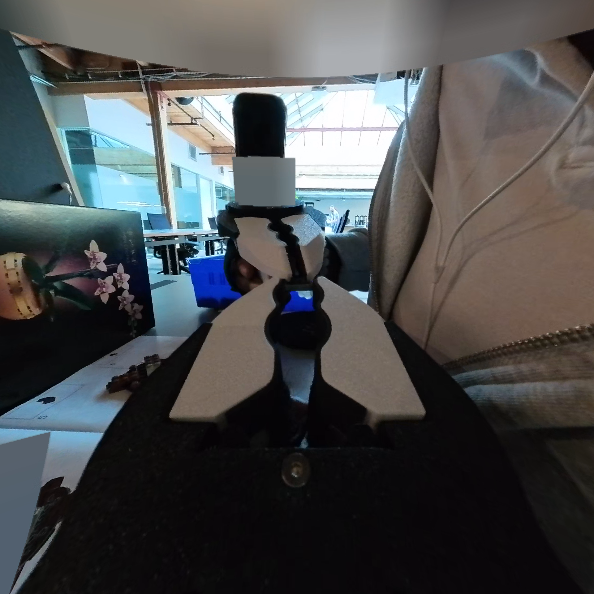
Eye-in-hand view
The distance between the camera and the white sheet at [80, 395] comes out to 253 mm.
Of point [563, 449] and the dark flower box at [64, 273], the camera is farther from the dark flower box at [64, 273].
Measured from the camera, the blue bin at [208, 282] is 501 mm away.
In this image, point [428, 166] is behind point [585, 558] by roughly 99 mm.
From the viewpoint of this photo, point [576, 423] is 64 mm away.
